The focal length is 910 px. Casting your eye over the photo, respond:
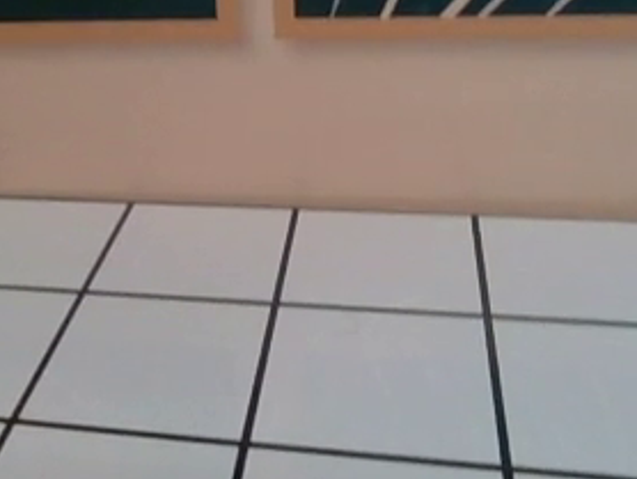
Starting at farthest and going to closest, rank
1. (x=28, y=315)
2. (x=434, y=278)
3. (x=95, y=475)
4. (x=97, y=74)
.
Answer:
1. (x=97, y=74)
2. (x=434, y=278)
3. (x=28, y=315)
4. (x=95, y=475)

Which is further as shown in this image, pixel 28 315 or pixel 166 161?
pixel 166 161

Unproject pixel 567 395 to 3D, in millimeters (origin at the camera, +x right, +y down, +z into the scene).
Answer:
(101, 64, 396)

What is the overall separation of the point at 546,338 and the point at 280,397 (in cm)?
12.6

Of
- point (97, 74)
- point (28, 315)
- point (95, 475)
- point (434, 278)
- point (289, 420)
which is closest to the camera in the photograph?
point (95, 475)

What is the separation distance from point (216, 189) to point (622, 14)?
0.235 m

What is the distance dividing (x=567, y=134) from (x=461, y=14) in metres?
0.088

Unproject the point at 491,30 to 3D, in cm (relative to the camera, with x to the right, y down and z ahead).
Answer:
(8.8, -10.8, 48.4)

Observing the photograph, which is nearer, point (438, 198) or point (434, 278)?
point (434, 278)

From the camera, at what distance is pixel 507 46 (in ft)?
1.600

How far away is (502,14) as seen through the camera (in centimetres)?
48.0

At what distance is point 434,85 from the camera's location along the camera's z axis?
19.70 inches

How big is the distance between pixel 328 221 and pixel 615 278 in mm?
150

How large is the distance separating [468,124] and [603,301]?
0.119m

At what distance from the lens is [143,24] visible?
0.492 metres

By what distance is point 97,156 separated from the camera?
0.534 m

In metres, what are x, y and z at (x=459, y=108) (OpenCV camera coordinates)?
(0.074, -0.071, 0.505)

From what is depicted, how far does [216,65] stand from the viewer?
50.1 cm

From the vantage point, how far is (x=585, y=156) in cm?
51.4

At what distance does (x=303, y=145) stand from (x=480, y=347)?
16.3 cm

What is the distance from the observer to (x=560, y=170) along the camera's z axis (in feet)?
1.705

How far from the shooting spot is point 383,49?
49.2 centimetres

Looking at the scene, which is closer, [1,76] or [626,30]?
[626,30]
